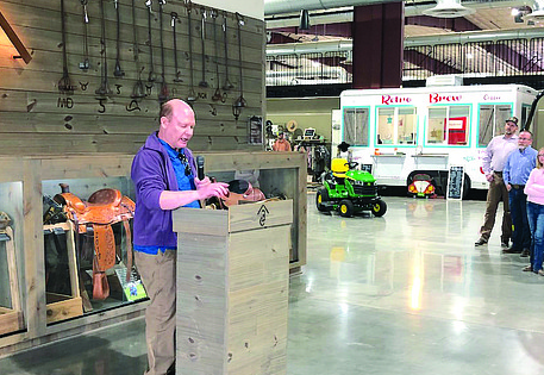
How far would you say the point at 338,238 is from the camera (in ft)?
32.1

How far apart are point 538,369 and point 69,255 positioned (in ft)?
10.6

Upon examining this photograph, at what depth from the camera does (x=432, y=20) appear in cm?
2182

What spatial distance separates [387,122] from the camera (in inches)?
665

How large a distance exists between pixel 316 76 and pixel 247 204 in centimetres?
2967

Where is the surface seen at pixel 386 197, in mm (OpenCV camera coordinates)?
(2813, 237, 16888)

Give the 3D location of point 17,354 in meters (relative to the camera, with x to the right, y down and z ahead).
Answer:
(-1.65, 1.08, 4.42)

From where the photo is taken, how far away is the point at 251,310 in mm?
3456

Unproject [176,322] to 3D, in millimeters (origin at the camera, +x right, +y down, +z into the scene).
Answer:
(-492, 696, 3529)

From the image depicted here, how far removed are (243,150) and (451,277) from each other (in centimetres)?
252

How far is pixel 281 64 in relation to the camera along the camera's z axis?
31543mm

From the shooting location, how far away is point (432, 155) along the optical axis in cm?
1624

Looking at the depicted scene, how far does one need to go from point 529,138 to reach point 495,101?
7.33 m

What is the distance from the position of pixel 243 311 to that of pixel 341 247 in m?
5.69

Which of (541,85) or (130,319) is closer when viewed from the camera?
(130,319)

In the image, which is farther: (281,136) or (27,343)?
(281,136)

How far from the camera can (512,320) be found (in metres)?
5.34

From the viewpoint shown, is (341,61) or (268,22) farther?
(341,61)

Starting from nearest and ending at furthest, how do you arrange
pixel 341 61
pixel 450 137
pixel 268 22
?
1. pixel 450 137
2. pixel 268 22
3. pixel 341 61

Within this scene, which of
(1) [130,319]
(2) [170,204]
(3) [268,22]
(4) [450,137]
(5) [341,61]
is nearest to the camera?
(2) [170,204]

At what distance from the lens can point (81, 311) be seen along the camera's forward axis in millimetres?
4926

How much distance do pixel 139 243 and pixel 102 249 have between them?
5.55ft

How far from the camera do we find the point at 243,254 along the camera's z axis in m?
3.40
